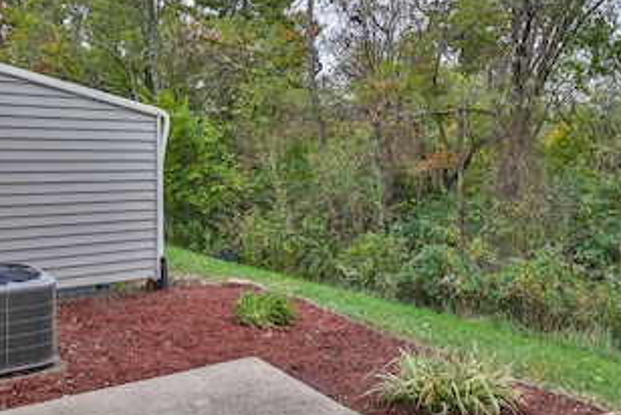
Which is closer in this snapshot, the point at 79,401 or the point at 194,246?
the point at 79,401

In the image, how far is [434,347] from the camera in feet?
13.8

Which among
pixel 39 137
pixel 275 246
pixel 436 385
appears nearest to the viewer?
pixel 436 385

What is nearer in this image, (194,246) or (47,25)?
(194,246)

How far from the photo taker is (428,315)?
611 centimetres

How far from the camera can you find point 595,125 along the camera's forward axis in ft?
25.3

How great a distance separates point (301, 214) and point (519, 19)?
15.3 ft

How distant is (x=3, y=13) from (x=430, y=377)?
16994mm

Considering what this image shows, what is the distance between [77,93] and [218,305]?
2187mm

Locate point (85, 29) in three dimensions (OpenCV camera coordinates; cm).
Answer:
(-502, -404, 1381)

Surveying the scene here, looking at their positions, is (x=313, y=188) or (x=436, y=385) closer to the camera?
(x=436, y=385)

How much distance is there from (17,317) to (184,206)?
7884 mm

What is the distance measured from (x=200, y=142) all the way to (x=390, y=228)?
3.87m

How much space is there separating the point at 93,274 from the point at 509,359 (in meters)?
3.60

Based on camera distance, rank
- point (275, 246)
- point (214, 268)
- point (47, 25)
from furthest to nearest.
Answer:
point (47, 25)
point (275, 246)
point (214, 268)

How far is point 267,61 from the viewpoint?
12.1 metres

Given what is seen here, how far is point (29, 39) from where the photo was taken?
14.0 meters

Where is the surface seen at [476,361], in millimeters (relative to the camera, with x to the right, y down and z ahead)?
(902, 825, 3245)

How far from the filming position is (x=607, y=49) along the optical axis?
961cm

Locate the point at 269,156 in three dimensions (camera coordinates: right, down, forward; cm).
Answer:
(-69, -90, 1045)

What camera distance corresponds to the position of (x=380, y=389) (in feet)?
10.7

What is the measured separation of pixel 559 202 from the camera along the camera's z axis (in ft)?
25.9

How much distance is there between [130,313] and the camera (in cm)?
511
